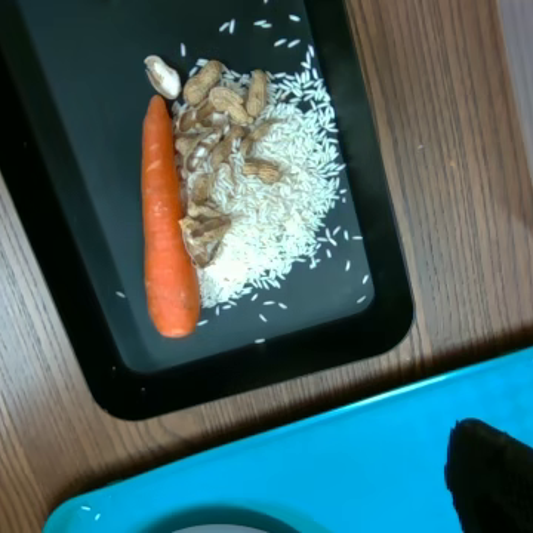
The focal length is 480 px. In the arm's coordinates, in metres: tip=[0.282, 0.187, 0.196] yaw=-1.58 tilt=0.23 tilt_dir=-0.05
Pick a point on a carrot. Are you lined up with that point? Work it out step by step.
Carrot: pixel (171, 280)
Spot straight below the gripper: (217, 257)
Offset right in the image ≈ -0.025 m
Offset up in the image ≈ -0.012 m
Image right, in the arm's axes = (cos(yaw), sin(yaw)) = (cos(-1.58), sin(-1.58)) = (-0.009, -1.000)
Image up, in the arm's axes = (-sin(yaw), cos(yaw)) = (1.000, -0.009)
Move = offset right × image right + offset up × image up = -0.025 × (-0.009, -1.000) + (-0.012) × (1.000, -0.009) = (-0.012, 0.025) m
Target = tip + move = (0.282, 0.187) + (-0.012, 0.025) = (0.270, 0.212) m
Distance to move = √((-0.012)² + 0.025²) = 0.028 m
Lined up (within 0.02 m)? 0.028 ≥ 0.02, so no
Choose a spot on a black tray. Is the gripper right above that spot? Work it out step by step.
Black tray: pixel (43, 51)
Spot straight below the gripper: (217, 257)
Offset right in the image ≈ -0.098 m
Offset up in the image ≈ 0.111 m
Image right, in the arm's axes = (cos(yaw), sin(yaw)) = (cos(-1.58), sin(-1.58)) = (-0.009, -1.000)
Image up, in the arm's axes = (-sin(yaw), cos(yaw)) = (1.000, -0.009)
Move = offset right × image right + offset up × image up = -0.098 × (-0.009, -1.000) + 0.111 × (1.000, -0.009) = (0.112, 0.097) m
Target = tip + move = (0.282, 0.187) + (0.112, 0.097) = (0.394, 0.284) m
Distance to move = √(0.112² + 0.097²) = 0.148 m
Lined up (within 0.02 m)? 0.148 ≥ 0.02, so no
